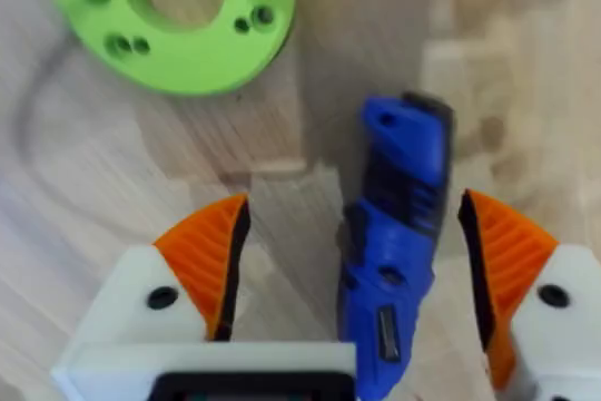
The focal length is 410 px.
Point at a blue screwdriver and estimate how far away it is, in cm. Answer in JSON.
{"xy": [393, 241], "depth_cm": 20.0}
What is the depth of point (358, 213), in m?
0.202
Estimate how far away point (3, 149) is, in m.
0.198
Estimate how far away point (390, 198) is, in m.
0.194
